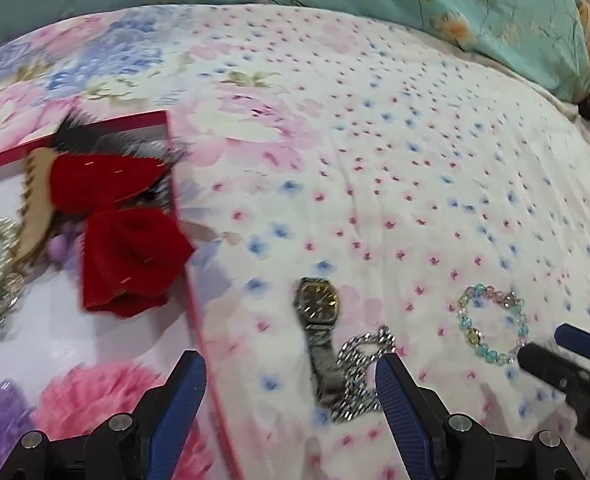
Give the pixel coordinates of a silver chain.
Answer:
(360, 376)

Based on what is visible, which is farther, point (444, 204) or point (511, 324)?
point (444, 204)

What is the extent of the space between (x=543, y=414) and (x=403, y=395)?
0.190m

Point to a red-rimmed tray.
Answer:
(195, 306)

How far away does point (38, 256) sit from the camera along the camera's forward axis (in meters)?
0.174

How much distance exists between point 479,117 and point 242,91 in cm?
31.3

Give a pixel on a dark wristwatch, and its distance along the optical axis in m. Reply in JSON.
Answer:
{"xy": [318, 320], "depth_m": 0.211}

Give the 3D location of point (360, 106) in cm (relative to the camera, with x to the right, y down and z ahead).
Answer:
(7.6, -15.8, 36.0)

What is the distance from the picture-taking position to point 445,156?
0.323 metres

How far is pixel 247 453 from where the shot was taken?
0.501 ft

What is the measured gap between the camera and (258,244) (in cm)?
23.2

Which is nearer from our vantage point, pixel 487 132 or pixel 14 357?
pixel 14 357

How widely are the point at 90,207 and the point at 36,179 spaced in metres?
0.086

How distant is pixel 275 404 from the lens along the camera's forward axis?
17.4cm

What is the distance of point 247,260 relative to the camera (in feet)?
0.734

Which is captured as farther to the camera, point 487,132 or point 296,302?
point 487,132

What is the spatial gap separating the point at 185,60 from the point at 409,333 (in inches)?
15.05

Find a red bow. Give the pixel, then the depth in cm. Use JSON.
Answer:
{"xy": [130, 253], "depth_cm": 16.3}

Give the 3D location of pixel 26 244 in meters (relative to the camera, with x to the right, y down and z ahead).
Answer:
(-0.179, -0.002, 0.167)

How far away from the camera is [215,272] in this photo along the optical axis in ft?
0.699

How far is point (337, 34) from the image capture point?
16.94 inches

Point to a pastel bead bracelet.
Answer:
[493, 324]
